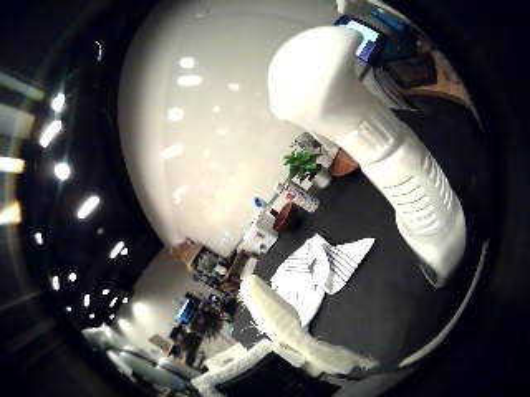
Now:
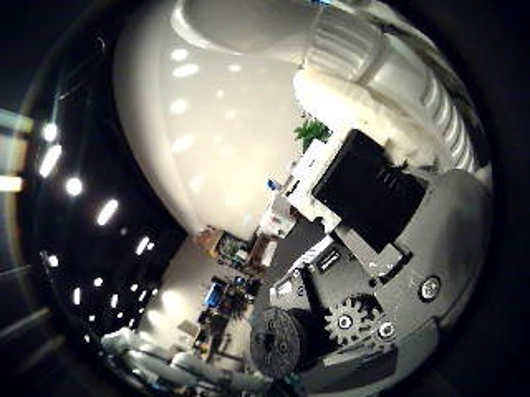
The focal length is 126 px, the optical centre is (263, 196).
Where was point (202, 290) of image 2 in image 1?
[175, 305]
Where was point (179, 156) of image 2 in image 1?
[168, 163]
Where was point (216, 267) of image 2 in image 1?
[190, 283]
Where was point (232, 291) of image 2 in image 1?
[207, 308]
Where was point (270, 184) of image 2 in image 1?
[256, 201]
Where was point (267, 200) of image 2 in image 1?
[250, 218]
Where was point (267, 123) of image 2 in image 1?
[260, 147]
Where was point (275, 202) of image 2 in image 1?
[260, 218]
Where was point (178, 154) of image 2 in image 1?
[167, 161]
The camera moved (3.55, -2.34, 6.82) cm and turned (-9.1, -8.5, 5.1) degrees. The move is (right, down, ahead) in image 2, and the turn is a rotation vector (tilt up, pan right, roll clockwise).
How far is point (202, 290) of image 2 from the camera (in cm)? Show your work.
In image 1: (175, 305)
Lens distortion: too large to triangulate
Depth by eye: about 424.6 cm
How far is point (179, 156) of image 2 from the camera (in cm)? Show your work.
In image 1: (168, 163)
Lens distortion: too large to triangulate
Depth by eye: about 119.2 cm
